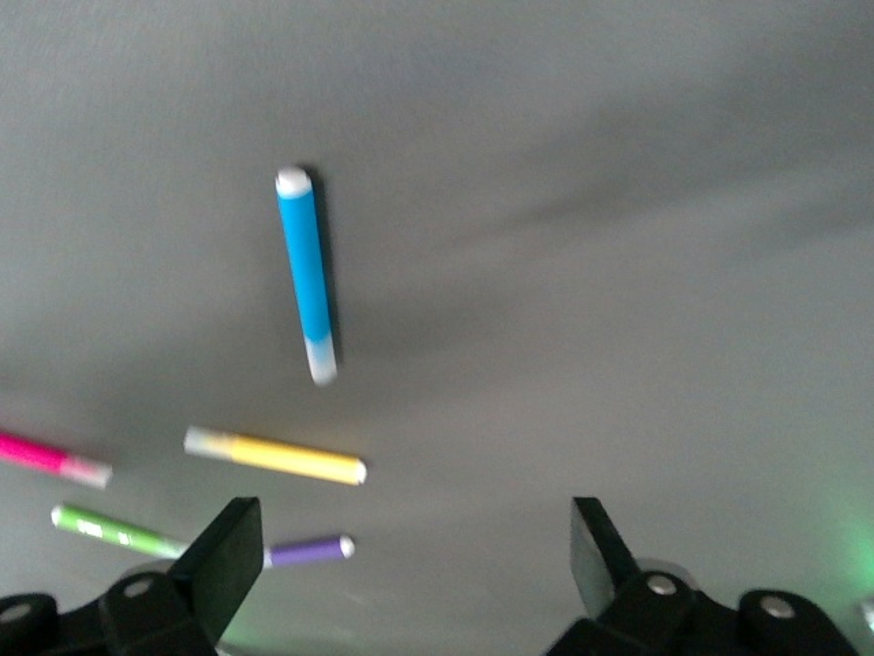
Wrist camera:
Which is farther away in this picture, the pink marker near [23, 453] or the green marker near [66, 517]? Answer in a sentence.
The green marker is further away.
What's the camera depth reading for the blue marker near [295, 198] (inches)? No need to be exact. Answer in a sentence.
Its depth is about 9 inches.
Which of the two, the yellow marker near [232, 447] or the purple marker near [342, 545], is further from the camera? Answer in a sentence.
That would be the purple marker.
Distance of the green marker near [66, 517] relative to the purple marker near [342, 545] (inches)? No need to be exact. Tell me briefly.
Close to 10 inches.
